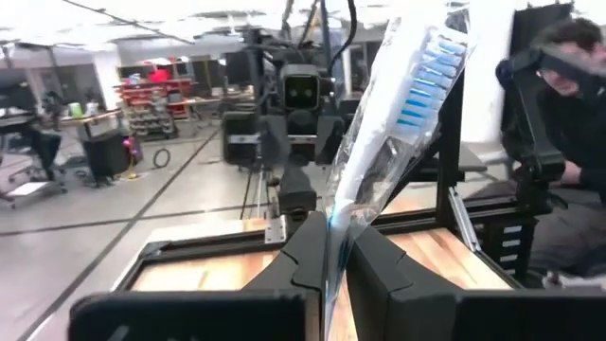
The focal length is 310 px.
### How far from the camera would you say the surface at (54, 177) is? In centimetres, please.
360.8 cm.

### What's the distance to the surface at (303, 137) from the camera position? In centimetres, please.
39.9 cm.

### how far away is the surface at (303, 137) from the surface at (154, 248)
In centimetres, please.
54.4 cm.

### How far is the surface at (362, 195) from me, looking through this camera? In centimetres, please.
9.1 cm.

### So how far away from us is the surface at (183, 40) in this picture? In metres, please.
4.224 m.

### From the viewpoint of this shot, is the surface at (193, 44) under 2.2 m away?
No.

